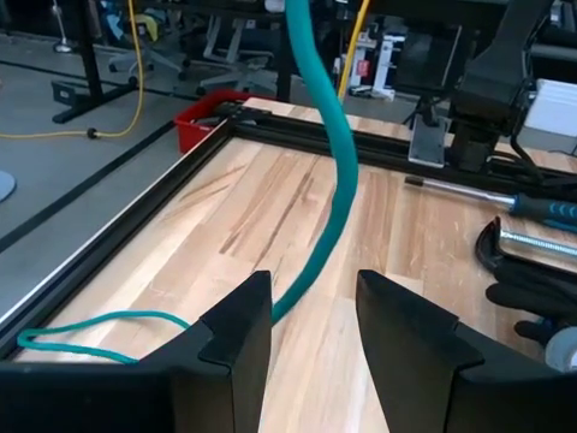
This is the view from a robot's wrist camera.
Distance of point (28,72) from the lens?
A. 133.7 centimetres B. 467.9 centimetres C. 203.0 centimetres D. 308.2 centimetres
D.

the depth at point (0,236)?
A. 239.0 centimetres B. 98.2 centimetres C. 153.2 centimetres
C.

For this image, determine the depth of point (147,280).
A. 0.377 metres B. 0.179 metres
A.

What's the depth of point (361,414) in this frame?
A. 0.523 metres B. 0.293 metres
B.

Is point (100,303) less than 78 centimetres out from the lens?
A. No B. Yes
B.

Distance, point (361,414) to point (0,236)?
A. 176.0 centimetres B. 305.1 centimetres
A.

